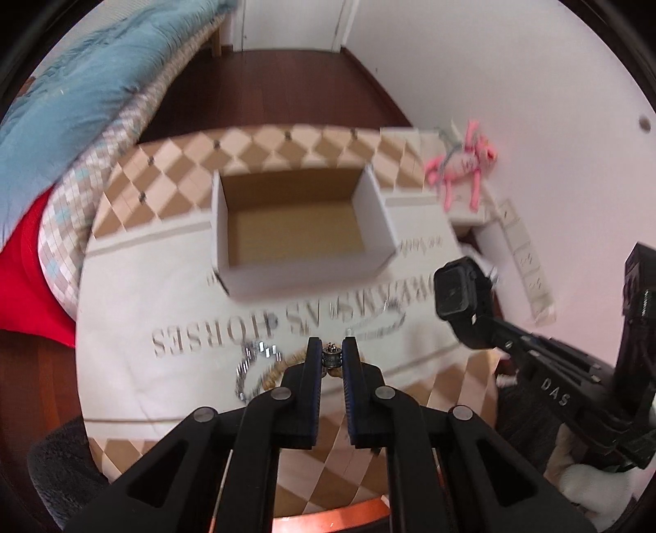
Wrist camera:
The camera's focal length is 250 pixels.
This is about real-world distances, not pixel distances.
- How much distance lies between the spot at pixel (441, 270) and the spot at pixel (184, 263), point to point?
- 273 mm.
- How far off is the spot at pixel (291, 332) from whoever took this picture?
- 267 mm.
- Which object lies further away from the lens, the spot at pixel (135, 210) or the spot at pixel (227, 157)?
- The spot at pixel (227, 157).
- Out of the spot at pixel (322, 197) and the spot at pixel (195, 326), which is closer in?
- The spot at pixel (195, 326).
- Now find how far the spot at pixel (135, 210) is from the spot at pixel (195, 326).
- 204 mm.
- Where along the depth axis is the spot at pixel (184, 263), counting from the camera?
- 267 mm.
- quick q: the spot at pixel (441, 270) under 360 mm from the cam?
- Yep.
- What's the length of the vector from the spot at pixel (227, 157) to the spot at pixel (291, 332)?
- 281 mm.
